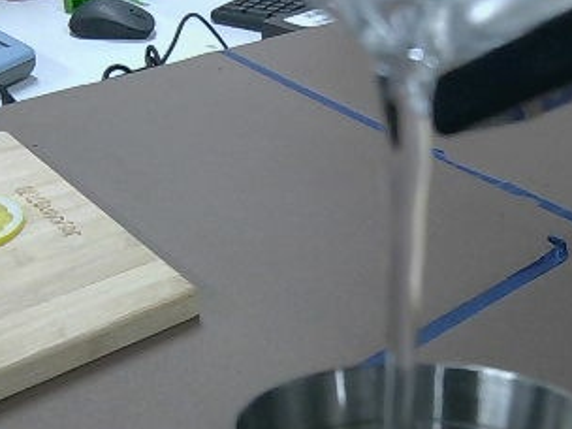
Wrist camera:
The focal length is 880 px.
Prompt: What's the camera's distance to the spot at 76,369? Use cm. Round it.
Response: 42 cm

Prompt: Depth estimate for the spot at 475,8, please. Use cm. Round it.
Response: 11 cm

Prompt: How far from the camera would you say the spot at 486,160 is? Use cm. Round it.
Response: 61 cm

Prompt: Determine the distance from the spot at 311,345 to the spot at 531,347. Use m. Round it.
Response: 0.11 m

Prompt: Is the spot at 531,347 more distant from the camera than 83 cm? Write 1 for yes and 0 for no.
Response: 0

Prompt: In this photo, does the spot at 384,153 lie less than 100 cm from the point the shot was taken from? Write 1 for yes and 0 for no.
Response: 1

